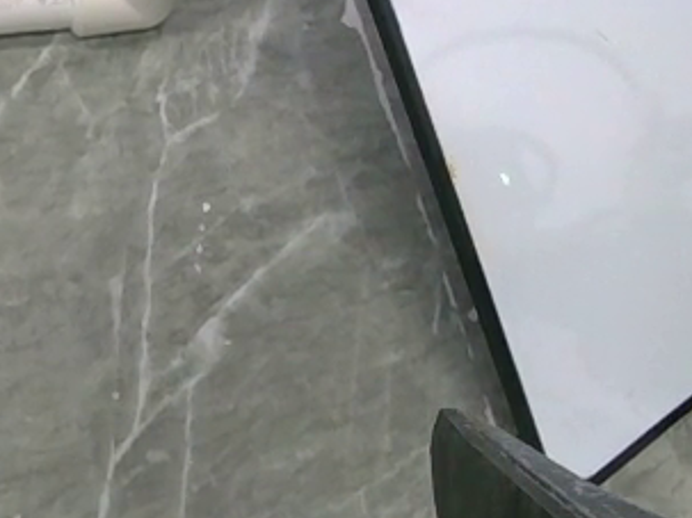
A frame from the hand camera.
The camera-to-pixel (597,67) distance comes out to 39cm.
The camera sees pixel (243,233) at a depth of 43cm.
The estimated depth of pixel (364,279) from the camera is 44cm.
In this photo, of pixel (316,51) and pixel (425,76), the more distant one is pixel (316,51).
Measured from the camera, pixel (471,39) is 35cm away.
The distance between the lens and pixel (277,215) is 44cm.
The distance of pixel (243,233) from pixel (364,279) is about 6cm.
